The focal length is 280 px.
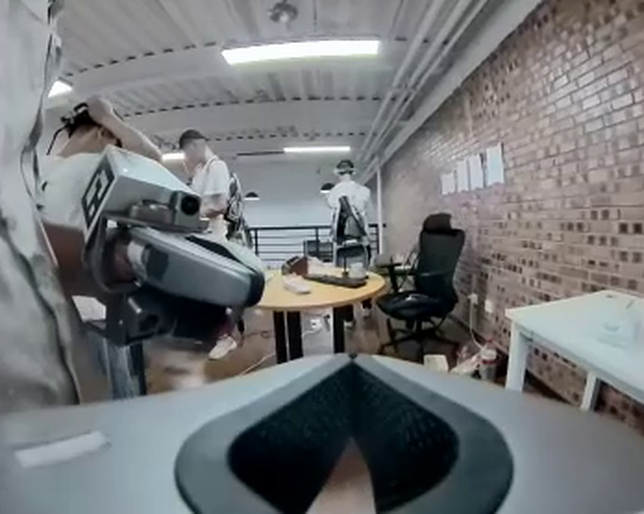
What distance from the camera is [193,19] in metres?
1.965

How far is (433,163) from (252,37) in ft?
8.087

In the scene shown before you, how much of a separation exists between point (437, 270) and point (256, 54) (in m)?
2.218

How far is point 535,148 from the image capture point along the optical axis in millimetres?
1310

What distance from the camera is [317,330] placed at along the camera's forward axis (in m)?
2.774

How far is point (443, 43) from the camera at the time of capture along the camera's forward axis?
180.0cm

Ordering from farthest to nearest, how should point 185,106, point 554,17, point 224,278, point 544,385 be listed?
point 185,106 > point 544,385 > point 554,17 > point 224,278

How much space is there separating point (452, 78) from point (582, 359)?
272.2 centimetres

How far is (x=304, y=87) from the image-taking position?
357.3 cm

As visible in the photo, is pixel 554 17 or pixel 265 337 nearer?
pixel 554 17

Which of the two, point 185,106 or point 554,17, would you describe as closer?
point 554,17

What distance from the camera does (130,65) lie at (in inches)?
98.59

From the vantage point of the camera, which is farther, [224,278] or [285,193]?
[285,193]

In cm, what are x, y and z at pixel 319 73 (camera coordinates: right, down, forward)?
(-7.9, -236.1, 314.5)

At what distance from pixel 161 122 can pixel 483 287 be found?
5.278 m

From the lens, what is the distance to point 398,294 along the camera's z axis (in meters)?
2.315

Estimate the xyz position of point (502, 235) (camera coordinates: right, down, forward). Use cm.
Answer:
(131.3, -13.1, 179.1)

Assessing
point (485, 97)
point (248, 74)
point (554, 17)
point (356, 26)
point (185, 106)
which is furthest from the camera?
point (185, 106)

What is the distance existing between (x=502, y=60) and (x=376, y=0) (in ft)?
3.921

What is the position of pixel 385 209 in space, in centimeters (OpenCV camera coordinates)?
(124.9, -91.9, 531.1)

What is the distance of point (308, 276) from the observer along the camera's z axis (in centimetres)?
179.2

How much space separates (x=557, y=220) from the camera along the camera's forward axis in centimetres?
121.5

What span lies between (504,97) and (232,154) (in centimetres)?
434.7
